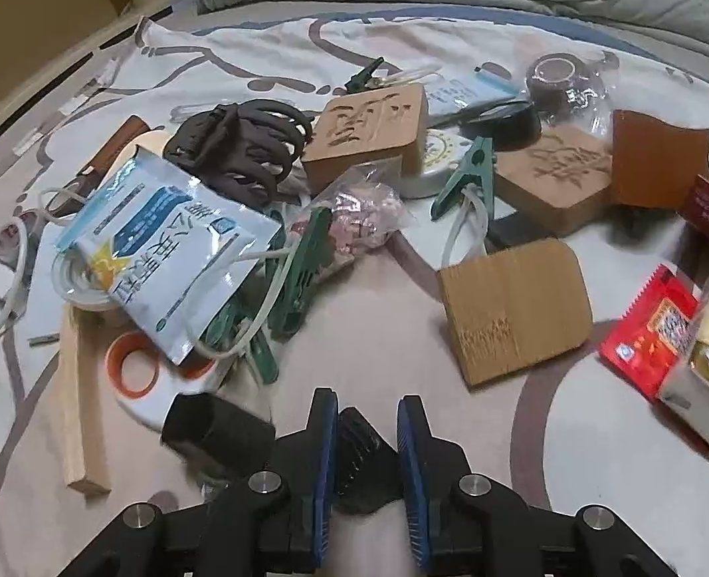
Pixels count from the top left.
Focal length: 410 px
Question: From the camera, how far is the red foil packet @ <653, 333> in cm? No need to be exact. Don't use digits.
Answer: Thirteen centimetres

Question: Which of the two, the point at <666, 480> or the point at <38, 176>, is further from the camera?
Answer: The point at <38, 176>

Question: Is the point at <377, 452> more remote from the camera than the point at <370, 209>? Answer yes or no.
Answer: No

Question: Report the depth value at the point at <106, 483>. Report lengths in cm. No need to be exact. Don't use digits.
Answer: Twelve centimetres

